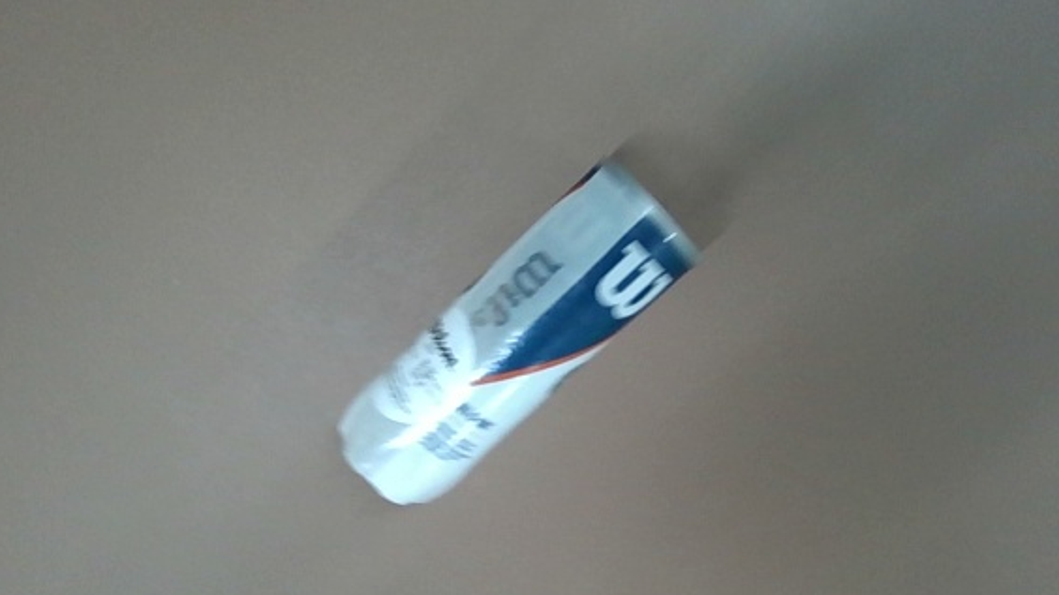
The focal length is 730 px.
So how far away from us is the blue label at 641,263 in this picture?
About 35.3 cm.
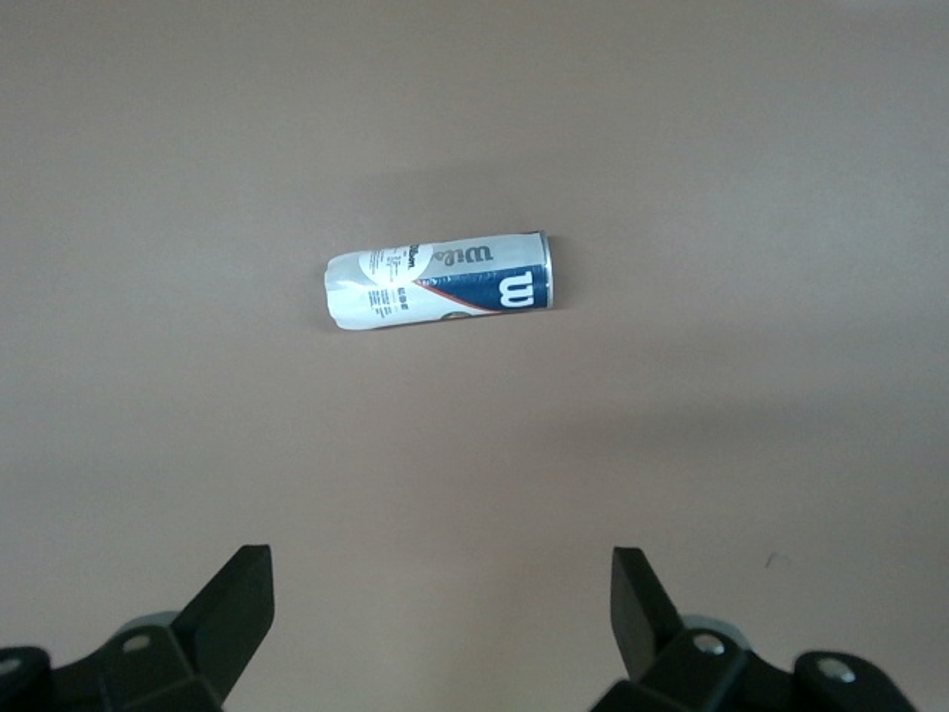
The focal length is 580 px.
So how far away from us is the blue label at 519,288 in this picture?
About 52.7 cm.
